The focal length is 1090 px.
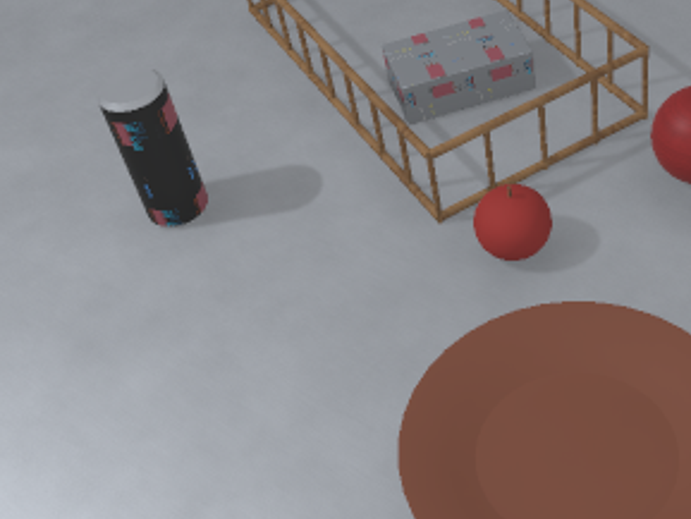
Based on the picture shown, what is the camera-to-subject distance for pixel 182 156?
89.0 cm

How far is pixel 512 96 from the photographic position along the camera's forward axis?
3.185 feet

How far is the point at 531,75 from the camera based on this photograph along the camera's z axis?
96.1 centimetres

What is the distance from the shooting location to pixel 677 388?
0.716 metres

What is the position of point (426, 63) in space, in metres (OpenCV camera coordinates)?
(0.072, -0.173, 0.957)

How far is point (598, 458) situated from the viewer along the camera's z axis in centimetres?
69.9

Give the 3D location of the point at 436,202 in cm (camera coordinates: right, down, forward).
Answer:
(7.3, -4.5, 86.0)

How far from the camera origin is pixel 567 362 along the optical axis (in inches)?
29.62

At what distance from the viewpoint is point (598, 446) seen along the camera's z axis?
705 millimetres

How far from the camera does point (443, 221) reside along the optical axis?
878 mm

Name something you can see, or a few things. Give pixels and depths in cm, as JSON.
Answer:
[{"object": "can", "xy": [154, 147], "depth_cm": 86.6}, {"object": "box", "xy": [460, 65], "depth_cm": 94.6}, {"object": "plate", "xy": [579, 455], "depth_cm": 70.3}]
